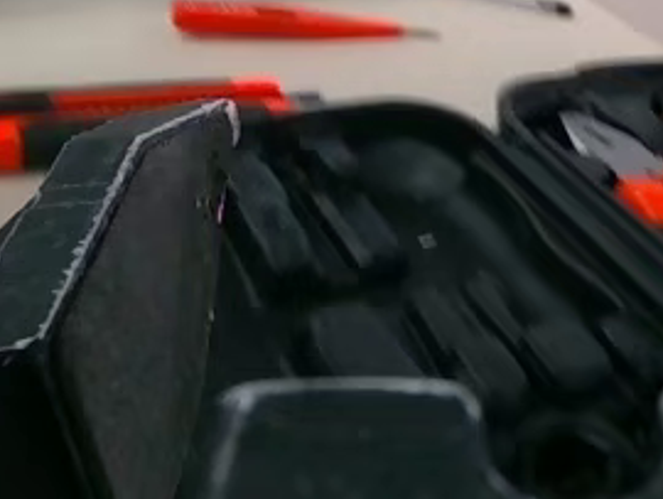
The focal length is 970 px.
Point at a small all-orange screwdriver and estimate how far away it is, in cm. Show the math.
Location: (200, 18)
Endpoints: (172, 16), (395, 23)
Size in the image = √((395 - 172)² + (23 - 16)²) = 223 px
Physical size ≈ 10.6 cm
Distance = focal length × physical size / size in the image = 970 × 10.6 / 223 = 46.1 cm
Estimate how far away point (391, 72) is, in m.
0.435
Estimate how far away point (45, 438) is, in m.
0.060
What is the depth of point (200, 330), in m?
0.085
